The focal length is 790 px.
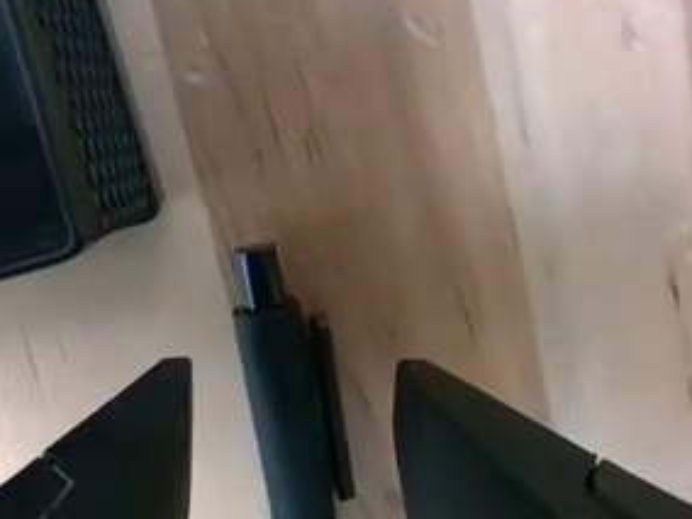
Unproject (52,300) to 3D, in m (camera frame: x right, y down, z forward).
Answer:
(-0.046, 0.006, 0.118)

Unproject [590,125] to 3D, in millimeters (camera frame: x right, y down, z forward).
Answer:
(33, -18, 113)

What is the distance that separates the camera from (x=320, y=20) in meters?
0.110

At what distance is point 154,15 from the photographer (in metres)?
0.110

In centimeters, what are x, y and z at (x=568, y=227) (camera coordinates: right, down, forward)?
(3.1, -0.4, 11.6)

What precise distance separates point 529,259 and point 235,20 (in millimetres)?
54

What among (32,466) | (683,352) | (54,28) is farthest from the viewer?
(683,352)

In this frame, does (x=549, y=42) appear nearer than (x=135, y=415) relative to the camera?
No

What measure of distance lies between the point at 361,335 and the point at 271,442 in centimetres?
2.1

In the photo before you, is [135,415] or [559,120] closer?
[135,415]

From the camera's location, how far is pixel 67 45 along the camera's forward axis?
0.097m

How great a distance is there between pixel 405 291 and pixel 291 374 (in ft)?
0.068

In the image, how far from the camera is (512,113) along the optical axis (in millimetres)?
113

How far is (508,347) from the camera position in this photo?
11.9 cm

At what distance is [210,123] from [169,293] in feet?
0.086

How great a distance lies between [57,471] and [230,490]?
0.192 feet

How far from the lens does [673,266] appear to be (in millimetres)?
117

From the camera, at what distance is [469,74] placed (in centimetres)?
11.2

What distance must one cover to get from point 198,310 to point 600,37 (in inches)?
2.67

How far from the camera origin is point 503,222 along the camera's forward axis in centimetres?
11.6

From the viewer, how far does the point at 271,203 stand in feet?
0.377

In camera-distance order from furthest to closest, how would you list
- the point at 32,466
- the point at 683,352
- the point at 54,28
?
the point at 683,352
the point at 54,28
the point at 32,466
